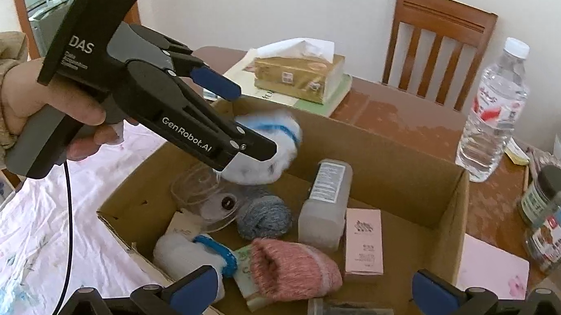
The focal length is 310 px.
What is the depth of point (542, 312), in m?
0.069
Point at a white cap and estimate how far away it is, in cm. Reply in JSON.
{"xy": [520, 50], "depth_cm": 27.5}
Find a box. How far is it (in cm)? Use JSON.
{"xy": [311, 79], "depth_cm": 45.4}
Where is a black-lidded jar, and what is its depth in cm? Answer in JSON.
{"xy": [551, 180], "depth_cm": 32.6}
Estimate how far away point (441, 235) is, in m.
0.295
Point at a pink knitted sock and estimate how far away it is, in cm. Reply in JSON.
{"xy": [286, 270], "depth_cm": 25.1}
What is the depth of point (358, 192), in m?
0.367
